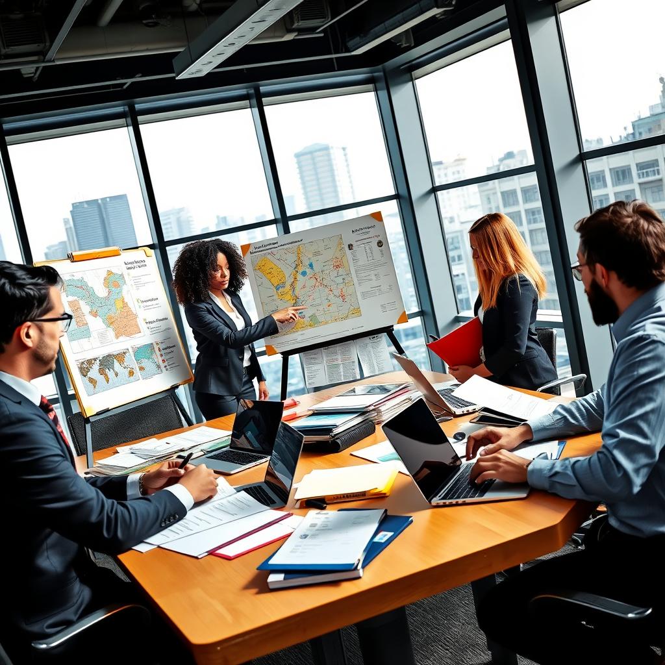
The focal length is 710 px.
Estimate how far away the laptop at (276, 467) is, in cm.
213.5
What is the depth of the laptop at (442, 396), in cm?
267.6
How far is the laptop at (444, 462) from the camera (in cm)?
193.2
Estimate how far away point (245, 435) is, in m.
2.596
